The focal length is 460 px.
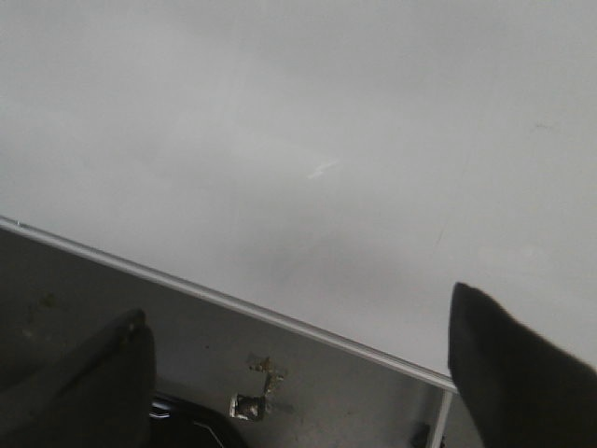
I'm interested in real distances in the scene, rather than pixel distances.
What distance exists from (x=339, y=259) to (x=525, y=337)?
25.9 cm

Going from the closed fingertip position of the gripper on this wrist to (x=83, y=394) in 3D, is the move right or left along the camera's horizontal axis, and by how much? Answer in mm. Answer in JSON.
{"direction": "left", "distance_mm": 40}

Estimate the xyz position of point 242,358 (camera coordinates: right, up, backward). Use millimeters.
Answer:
(-123, -295, -935)

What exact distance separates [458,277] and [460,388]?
22.8cm

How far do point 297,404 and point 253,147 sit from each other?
763mm

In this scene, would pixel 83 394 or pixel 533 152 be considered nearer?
pixel 83 394

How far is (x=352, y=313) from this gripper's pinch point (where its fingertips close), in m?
0.271

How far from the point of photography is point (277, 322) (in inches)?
16.21

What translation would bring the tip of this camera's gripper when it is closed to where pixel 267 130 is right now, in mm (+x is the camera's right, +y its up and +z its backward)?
(-24, 87, -184)

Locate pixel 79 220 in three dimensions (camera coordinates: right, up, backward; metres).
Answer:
(-0.193, -0.006, -0.400)

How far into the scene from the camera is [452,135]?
289mm

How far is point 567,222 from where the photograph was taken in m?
0.296

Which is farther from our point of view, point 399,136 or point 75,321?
point 75,321

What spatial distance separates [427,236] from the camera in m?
0.316

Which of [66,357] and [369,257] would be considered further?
[369,257]

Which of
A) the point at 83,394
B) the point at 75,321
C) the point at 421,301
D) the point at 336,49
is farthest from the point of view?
the point at 75,321

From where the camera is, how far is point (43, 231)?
16.86 inches

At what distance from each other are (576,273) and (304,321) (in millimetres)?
213

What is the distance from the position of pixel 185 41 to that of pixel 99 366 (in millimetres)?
246

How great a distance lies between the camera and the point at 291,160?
1.008ft

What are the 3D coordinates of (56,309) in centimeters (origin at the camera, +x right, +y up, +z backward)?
(-49.5, -19.2, -92.9)

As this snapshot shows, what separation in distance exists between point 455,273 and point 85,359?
0.284 metres

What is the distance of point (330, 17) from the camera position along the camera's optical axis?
276 millimetres

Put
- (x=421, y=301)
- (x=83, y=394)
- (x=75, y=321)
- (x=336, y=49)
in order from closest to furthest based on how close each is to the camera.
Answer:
1. (x=83, y=394)
2. (x=336, y=49)
3. (x=421, y=301)
4. (x=75, y=321)

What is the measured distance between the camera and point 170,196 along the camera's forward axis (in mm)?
356

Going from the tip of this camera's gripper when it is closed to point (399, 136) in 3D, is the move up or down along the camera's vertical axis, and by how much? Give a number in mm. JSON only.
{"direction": "up", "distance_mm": 81}

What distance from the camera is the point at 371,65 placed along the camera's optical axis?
0.282 meters
